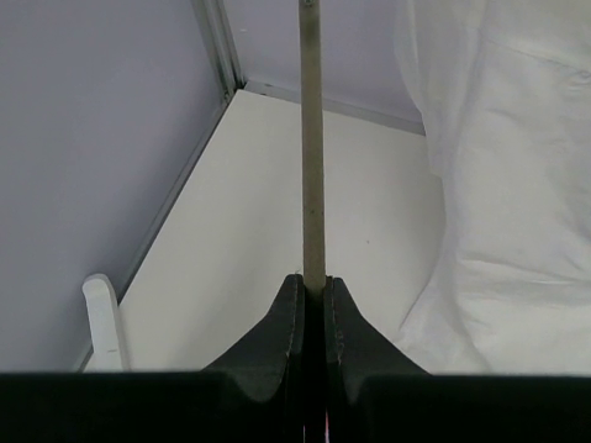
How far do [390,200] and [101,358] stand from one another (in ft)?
1.331

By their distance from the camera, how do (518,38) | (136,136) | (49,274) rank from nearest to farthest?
(518,38) < (49,274) < (136,136)

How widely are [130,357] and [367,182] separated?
0.375 m

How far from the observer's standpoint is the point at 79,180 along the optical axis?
1.729ft

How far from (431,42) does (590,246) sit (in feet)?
0.693

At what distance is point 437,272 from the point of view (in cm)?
57.1

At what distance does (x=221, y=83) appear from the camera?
0.756 meters

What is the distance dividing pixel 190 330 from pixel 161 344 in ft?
0.125

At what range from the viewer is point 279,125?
723 mm

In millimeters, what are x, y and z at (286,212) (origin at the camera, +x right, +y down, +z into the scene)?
(-11, -11, 651)

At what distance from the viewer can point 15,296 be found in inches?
19.32

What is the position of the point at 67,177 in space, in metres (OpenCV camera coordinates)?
(-0.233, -0.045, 0.507)

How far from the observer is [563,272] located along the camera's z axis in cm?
41.4

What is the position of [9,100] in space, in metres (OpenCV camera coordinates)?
(-0.237, -0.100, 0.412)

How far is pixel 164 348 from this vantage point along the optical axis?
578mm

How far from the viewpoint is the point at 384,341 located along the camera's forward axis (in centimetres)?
9.3

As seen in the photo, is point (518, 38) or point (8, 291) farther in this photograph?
point (8, 291)

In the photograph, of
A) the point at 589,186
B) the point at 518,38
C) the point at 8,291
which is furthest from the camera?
the point at 8,291

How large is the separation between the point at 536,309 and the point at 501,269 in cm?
8.0

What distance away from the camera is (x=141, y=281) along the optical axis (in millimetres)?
621

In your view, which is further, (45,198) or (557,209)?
(45,198)

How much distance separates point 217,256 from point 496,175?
0.377 m

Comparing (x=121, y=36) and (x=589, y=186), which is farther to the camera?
(x=121, y=36)
